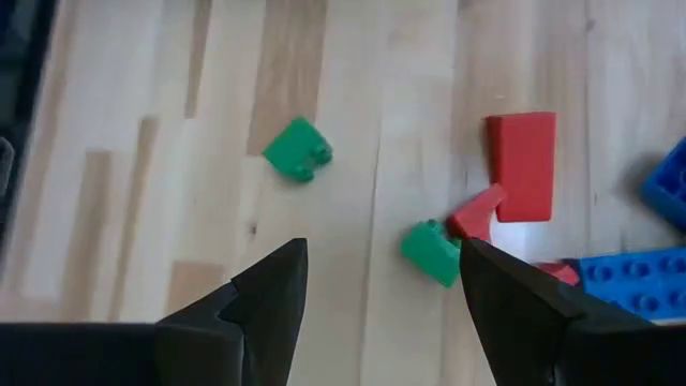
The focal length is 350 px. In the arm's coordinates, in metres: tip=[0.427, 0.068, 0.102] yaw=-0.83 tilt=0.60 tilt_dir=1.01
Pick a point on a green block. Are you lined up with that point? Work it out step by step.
Green block: pixel (431, 254)
Going straight down, the gripper lands at: (394, 262)
Error right in the picture ~ 0.020 m
Error up in the picture ~ 0.002 m
Picture right, in the arm's axes = (cos(yaw), sin(yaw)) = (cos(-0.83), sin(-0.83)) = (0.675, -0.738)
Picture up, in the arm's axes = (-sin(yaw), cos(yaw)) = (0.738, 0.675)
Move = error right * picture right + error up * picture up = 0.020 * (0.675, -0.738) + 0.002 * (0.738, 0.675) = (0.015, -0.013) m
Goal = tip + move = (0.427, 0.068) + (0.015, -0.013) = (0.442, 0.055) m
Length of the move = sqrt(0.015**2 + (-0.013)**2) = 0.01985 m
Lined up (within 0.02 m)? 0.01985 < 0.02, so yes
